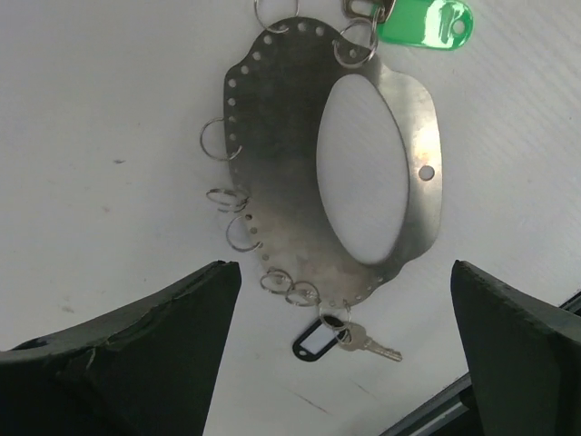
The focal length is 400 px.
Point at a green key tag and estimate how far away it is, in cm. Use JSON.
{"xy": [427, 23], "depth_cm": 18.9}
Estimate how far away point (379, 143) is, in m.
0.218
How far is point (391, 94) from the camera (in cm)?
20.6
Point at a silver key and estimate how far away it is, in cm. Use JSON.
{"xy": [358, 341], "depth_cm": 28.1}
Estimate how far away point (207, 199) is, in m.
0.243
